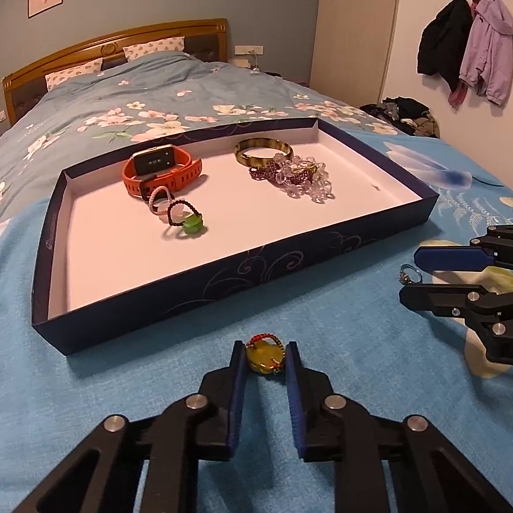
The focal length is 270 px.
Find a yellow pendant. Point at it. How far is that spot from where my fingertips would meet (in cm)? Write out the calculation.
Where the fingertips would meet: pixel (263, 353), depth ~ 13.1 cm
Yellow pendant: pixel (263, 360), depth ~ 12.1 cm
Ahead = object depth - fingertip depth = 12.1 - 13.1 = -1.0 cm
Right of the fingertips ~ 0.0 cm
Down from the fingertips ~ 0.1 cm
Distance = sqrt(ahead**2 + right**2 + down**2) = sqrt((-1.0)**2 + 0.0**2 + 0.1**2) = 1.0 cm
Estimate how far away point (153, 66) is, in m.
1.174
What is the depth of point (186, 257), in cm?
16.7
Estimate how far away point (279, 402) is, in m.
0.115
